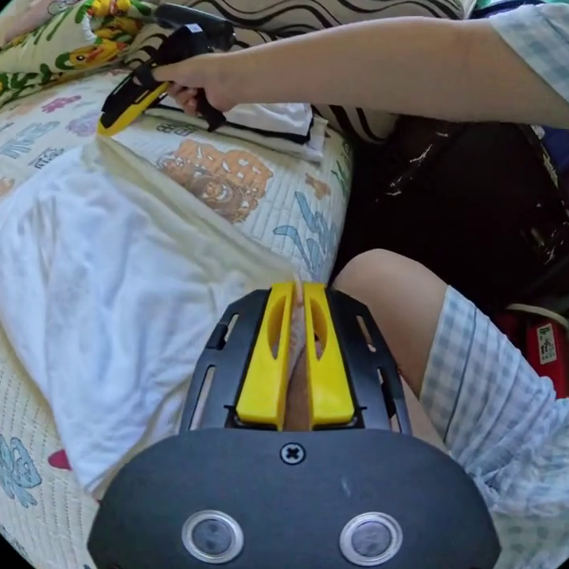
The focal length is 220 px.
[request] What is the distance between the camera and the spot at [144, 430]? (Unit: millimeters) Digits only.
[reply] 113
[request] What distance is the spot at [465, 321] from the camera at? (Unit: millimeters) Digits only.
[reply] 168
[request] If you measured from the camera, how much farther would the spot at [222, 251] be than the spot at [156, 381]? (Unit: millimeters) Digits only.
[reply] 67
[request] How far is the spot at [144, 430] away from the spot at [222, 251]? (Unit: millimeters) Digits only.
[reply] 156
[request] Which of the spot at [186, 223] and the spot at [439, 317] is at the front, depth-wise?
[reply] spot at [439, 317]
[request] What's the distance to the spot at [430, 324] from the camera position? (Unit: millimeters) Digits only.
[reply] 176
